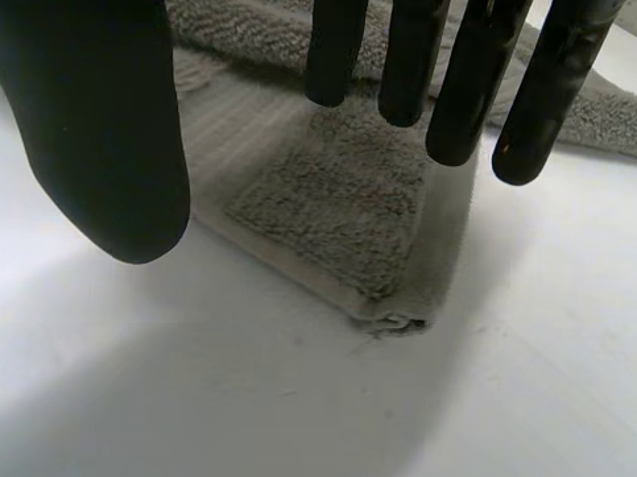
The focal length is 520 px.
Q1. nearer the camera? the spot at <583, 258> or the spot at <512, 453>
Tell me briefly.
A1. Closer: the spot at <512, 453>

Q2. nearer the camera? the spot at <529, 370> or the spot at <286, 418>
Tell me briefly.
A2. Closer: the spot at <286, 418>

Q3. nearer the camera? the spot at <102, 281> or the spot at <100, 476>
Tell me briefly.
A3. Closer: the spot at <100, 476>

